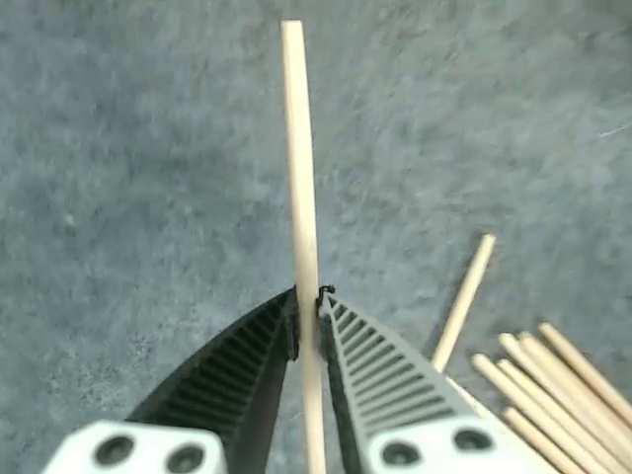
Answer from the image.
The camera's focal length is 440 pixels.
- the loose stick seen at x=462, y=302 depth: 7.1 in
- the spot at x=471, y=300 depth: 7.2 in
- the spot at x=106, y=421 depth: 7.6 in
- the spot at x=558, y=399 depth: 6.8 in
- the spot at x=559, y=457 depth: 6.7 in
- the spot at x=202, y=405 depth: 3.4 in
